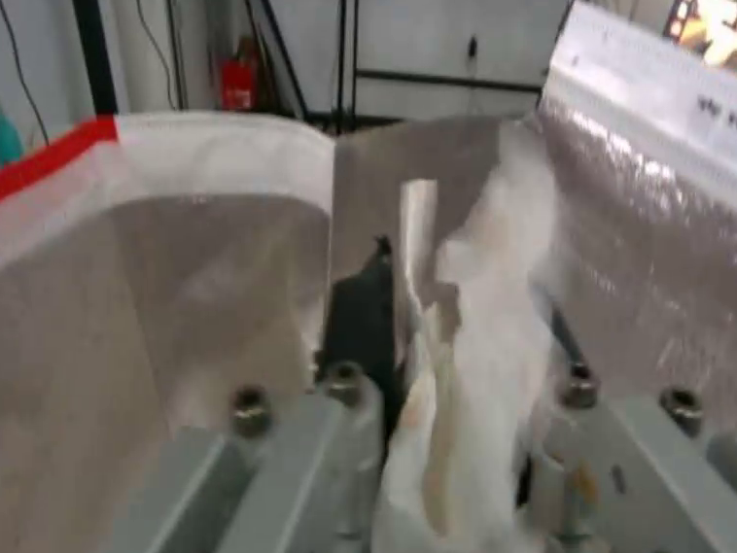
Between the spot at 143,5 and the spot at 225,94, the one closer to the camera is the spot at 143,5.
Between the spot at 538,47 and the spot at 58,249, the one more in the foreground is the spot at 58,249.
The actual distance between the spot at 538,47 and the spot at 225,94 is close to 1.91 m.
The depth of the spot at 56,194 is 0.19 m.
